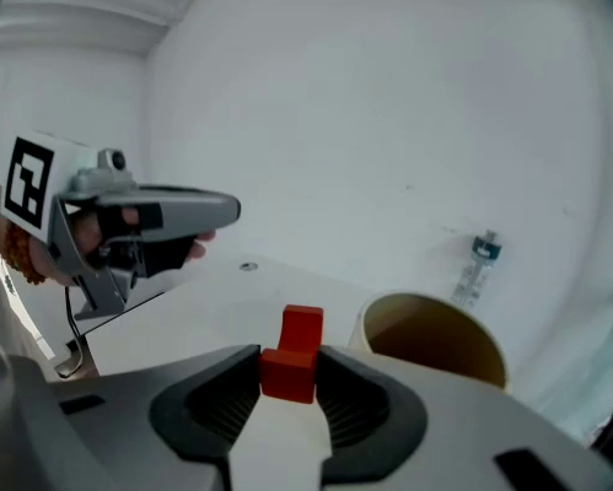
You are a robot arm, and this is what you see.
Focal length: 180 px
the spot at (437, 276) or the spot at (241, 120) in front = the spot at (437, 276)
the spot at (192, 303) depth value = 41.9 cm
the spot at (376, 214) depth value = 49.5 cm
